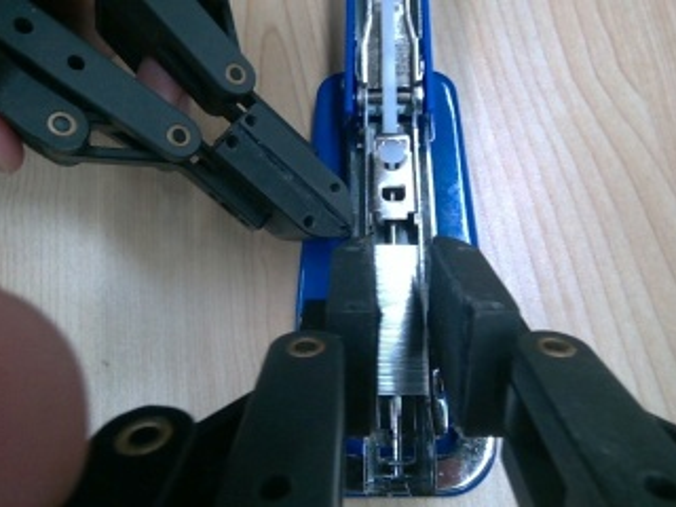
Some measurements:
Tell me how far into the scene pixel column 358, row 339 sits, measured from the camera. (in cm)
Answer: About 7.2 cm.
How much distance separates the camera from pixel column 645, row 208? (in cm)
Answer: About 14.8 cm.
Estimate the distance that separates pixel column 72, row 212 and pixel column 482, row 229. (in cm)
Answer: About 13.9 cm.
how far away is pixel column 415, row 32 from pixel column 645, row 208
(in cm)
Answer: About 9.6 cm.
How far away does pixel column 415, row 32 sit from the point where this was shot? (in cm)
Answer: About 13.5 cm.
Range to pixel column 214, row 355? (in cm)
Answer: About 14.5 cm.
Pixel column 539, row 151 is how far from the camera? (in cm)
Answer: About 15.6 cm.
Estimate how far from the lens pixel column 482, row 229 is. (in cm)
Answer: About 15.0 cm.
